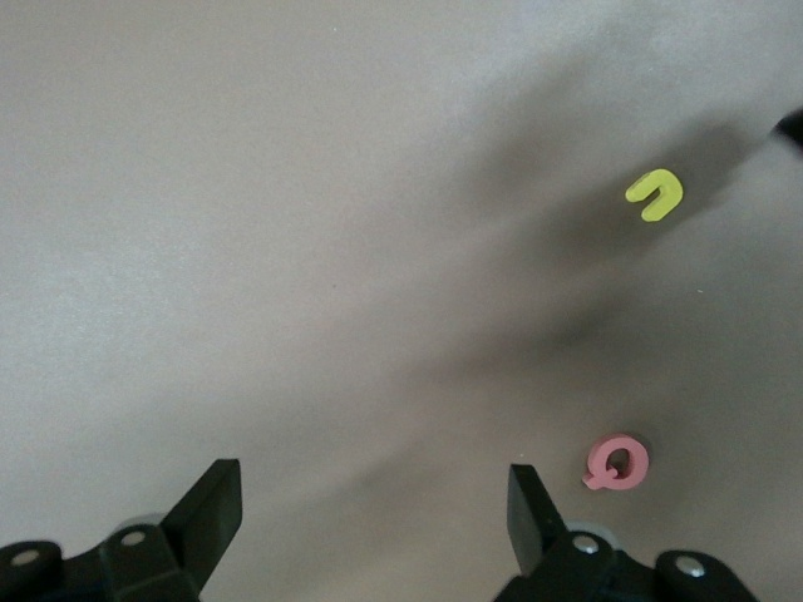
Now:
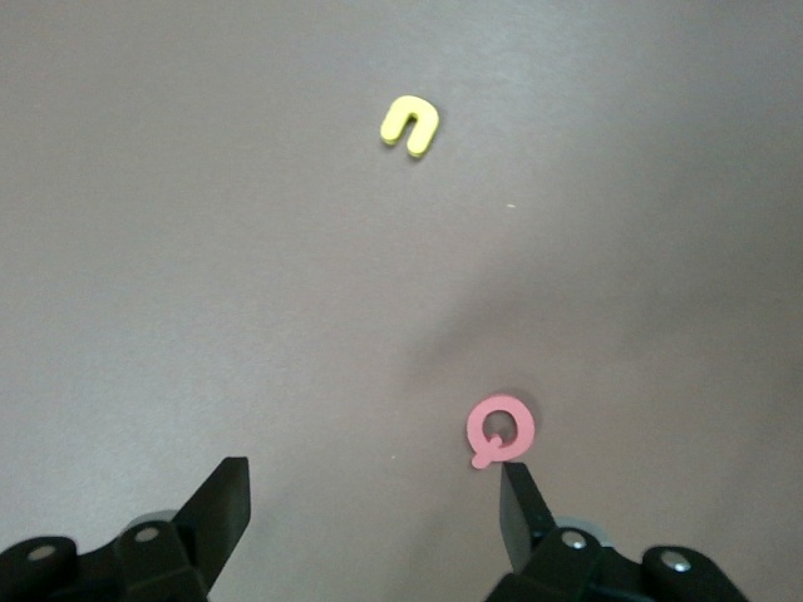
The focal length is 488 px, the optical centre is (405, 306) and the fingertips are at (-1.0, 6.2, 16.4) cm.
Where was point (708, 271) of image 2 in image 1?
out of view
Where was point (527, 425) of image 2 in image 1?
[643, 464]
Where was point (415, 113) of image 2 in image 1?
[663, 187]
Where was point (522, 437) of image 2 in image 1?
[636, 472]
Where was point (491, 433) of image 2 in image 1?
[609, 465]
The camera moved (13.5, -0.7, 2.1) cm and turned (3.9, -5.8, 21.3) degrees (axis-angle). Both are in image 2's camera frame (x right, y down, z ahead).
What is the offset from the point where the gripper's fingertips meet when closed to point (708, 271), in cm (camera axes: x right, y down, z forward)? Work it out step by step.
Same point in image 1: out of view, so can't triangulate
Estimated depth ≈ 23.2 cm
Right of the camera ≈ 14.6 cm
Down from the camera ≈ -1.7 cm
Offset = (right, down, depth) − fingertips = (14.6, -1.7, 23.2) − (-1.0, 6.2, 16.4) = (15.6, -7.9, 6.8) cm
Would closing now pinch that exact spot? no
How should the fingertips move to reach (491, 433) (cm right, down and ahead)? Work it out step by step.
Same point in image 1: (609, 465)
Lens distortion: small
Corrected for the turn = (609, 465) rotated by (-3.9, 5.8, -21.3) degrees = (728, 410)
Parallax in x = 728 − 491 = 237 px
Pixels from centre = 728 − 405 = 323 px
Depth = (focal length × move right − pixels from centre × move ahead) ÷ parallax = (488 × 13.5 − 323 × 2.1) ÷ 237 = (6588 − 678.3) ÷ 237 = 5909.7 ÷ 237 = 24.9 cm
Right of the camera = (x − centre x) × depth ÷ focal length = (491 − 405) × 24.9 ÷ 488 = 4.4 cm
Down from the camera = (y − centre y) × depth ÷ focal length = (433 − 306) × 24.9 ÷ 488 = 6.5 cm
Offset = (right, down, depth) − fingertips = (4.4, 6.5, 24.9) − (-1.0, 6.2, 16.4) = (5.4, 0.3, 8.5) cm
Would closing now pinch that exact spot? no
